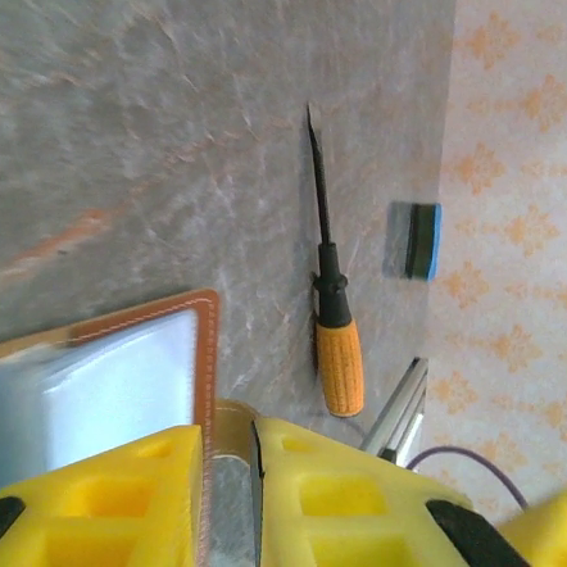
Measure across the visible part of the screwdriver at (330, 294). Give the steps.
Actual size ≈ 15.5 cm
Opposite edges: (306, 109), (347, 416)
Size in the image = √((347 − 306)² + (416 − 109)²) = 310 px
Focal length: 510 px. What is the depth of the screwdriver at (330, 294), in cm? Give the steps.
Distance = focal length × actual size ÷ size in the image = 510 × 15.5 ÷ 310 = 25.5 cm
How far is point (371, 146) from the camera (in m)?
0.310
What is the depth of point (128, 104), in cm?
12.3
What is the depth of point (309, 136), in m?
0.223
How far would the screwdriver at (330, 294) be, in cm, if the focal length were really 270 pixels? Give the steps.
Distance = focal length × actual size ÷ size in the image = 270 × 15.5 ÷ 310 = 13.5 cm
